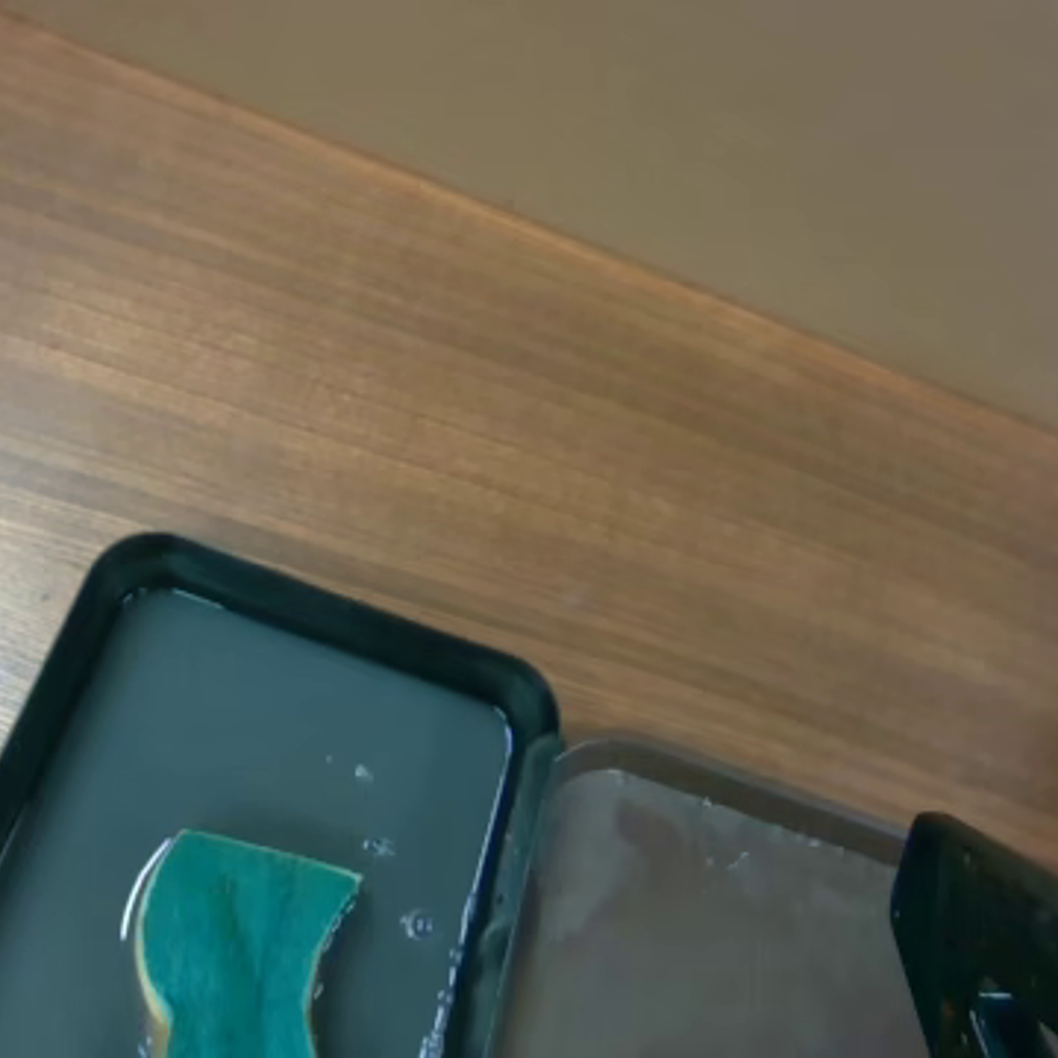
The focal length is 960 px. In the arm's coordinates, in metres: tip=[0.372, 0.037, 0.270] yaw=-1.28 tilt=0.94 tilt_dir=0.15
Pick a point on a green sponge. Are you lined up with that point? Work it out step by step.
Green sponge: at (239, 900)
Where the gripper would land if lowered vertically: (259, 971)
Offset right in the picture ≈ -0.009 m
Offset up in the picture ≈ 0.023 m
Picture right, in the arm's axes = (cos(yaw), sin(yaw)) = (cos(-1.28), sin(-1.28)) = (0.287, -0.958)
Picture up, in the arm's axes = (-sin(yaw), cos(yaw)) = (0.958, 0.287)
Move = offset right × picture right + offset up × picture up = -0.009 × (0.287, -0.958) + 0.023 × (0.958, 0.287) = (0.019, 0.015) m
Target = tip + move = (0.372, 0.037) + (0.019, 0.015) = (0.391, 0.052) m
Distance to move = √(0.019² + 0.015²) = 0.024 m
Lined up (within 0.02 m)? 0.024 ≥ 0.02, so no
